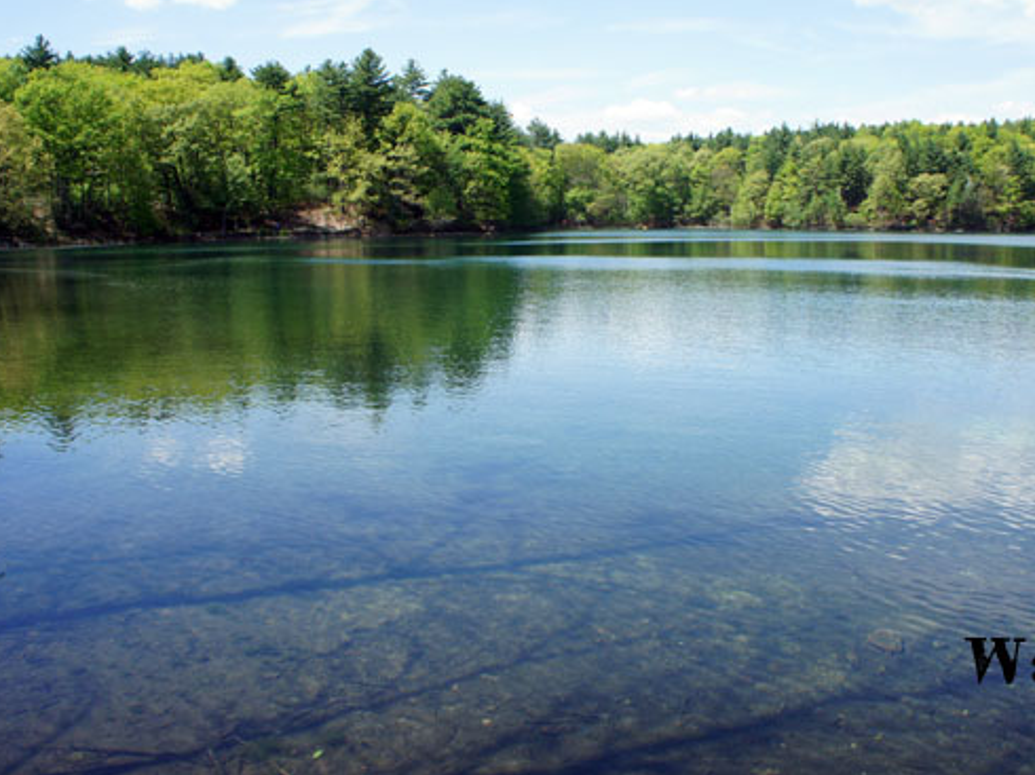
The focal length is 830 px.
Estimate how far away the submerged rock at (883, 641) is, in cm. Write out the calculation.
Edges: (867, 636), (905, 645)
Real size ≈ 34.4 cm
Size in the image = sqrt((905 - 867)^2 + (645 - 636)^2) = 39 px
Depth = focal length * real size / size in the image = 830 * 34.4 / 39 = 732.1 cm
